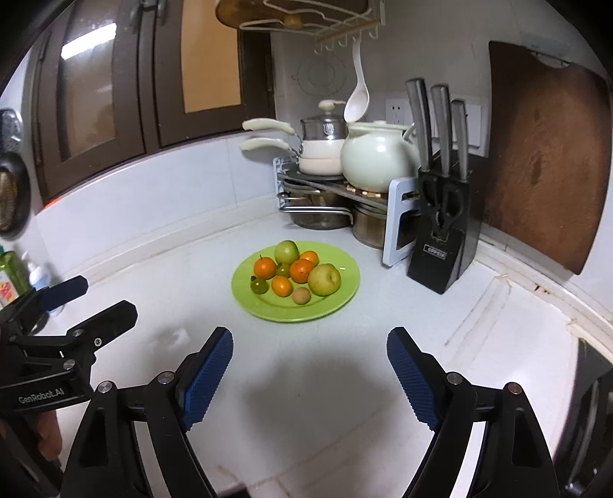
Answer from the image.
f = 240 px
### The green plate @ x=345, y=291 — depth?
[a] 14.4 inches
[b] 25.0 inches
a

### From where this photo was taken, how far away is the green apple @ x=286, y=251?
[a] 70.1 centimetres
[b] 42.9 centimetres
b

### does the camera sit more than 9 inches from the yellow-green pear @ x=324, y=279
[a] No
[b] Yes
b

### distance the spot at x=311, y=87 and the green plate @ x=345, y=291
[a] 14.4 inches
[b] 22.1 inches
b

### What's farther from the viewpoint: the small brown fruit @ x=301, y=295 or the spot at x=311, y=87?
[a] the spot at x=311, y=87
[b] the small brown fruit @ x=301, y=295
a

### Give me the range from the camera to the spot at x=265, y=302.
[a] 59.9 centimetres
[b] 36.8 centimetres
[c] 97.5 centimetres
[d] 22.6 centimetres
b

